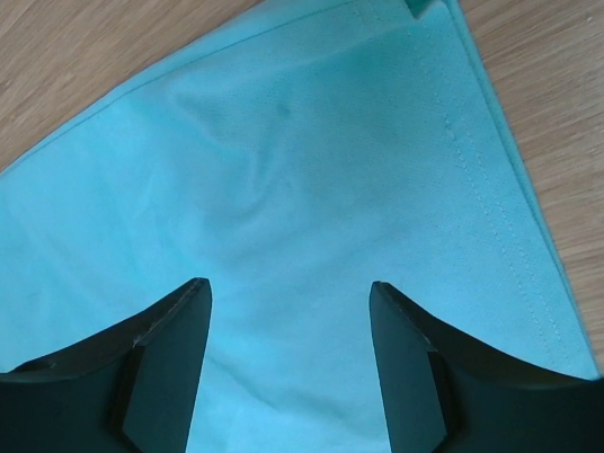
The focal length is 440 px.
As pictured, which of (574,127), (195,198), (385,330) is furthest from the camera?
(195,198)

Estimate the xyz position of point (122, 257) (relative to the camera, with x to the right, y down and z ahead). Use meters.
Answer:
(-0.120, 0.021, 0.293)

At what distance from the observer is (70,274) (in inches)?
12.60

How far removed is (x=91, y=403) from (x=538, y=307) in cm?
19.6

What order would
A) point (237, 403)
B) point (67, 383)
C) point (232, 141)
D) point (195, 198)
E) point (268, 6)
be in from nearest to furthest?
point (67, 383) → point (268, 6) → point (232, 141) → point (195, 198) → point (237, 403)

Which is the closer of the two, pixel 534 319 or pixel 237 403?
pixel 534 319

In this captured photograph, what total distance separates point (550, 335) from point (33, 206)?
33.0 centimetres

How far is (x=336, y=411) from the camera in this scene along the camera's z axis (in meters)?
0.271

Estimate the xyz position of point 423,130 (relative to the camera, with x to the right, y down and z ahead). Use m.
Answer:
(0.053, -0.042, 0.193)

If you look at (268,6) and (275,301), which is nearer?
(268,6)

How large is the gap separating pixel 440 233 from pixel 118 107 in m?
0.188

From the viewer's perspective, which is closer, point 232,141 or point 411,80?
point 411,80

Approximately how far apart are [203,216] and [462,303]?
0.148 meters

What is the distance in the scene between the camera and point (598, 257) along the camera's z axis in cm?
18.5

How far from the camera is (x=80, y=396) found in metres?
0.061

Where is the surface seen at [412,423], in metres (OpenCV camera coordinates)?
(0.025, 0.044, 0.097)

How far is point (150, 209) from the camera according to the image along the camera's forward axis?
0.269 metres

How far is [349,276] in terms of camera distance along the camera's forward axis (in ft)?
0.762

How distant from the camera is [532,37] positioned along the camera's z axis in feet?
0.547

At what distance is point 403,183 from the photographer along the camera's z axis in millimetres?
204

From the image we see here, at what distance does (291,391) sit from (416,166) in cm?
16.5

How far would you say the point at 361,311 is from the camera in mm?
238

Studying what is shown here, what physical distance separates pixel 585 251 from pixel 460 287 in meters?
0.054
